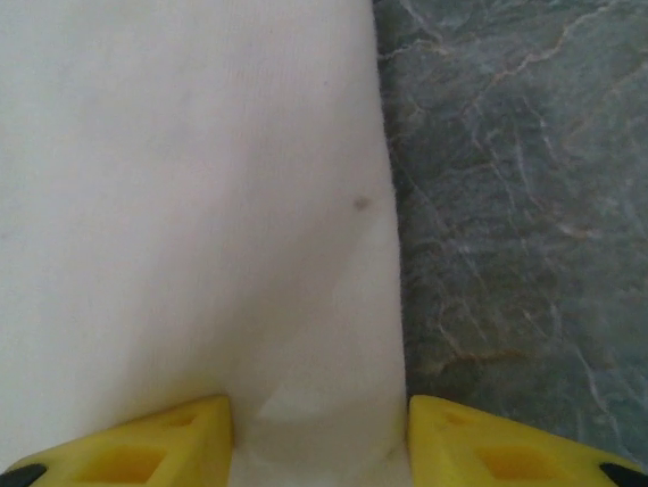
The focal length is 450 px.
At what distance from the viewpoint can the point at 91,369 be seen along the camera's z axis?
98 mm

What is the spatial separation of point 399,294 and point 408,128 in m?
0.03

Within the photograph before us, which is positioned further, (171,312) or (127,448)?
(171,312)

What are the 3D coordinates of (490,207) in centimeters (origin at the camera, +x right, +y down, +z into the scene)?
(3.2, -0.7, 8.5)

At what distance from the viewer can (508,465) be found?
7.1 centimetres

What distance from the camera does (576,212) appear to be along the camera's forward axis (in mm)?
81

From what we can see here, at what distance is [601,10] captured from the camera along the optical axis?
0.07m

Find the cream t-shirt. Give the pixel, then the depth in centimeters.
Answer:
(179,184), 9.2 centimeters

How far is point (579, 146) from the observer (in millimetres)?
79

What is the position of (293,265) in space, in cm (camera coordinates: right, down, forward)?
(-0.6, 0.5, 9.0)

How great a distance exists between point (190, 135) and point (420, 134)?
0.151 ft

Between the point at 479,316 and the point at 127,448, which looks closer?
the point at 127,448

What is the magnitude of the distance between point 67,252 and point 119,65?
42 millimetres

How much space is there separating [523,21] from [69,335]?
0.369 feet

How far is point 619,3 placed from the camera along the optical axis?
0.07 m

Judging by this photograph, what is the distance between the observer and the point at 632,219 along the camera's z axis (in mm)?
79

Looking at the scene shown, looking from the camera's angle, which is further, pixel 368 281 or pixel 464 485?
pixel 368 281

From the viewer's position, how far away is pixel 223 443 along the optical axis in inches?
3.35
